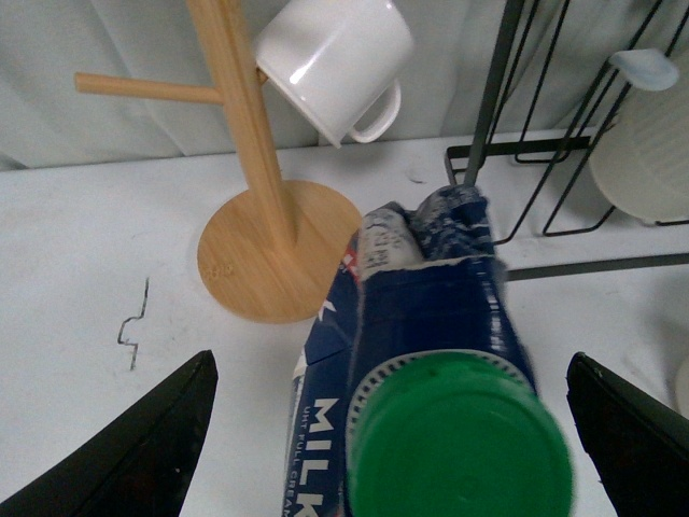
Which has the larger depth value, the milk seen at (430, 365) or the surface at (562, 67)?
surface at (562, 67)
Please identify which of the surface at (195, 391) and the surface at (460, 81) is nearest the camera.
surface at (195, 391)
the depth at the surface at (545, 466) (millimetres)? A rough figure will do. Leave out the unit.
54
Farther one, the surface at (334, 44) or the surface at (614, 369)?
surface at (614, 369)
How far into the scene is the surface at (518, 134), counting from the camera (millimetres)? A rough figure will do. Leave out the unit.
371
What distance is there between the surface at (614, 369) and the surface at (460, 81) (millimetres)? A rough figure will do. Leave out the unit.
228
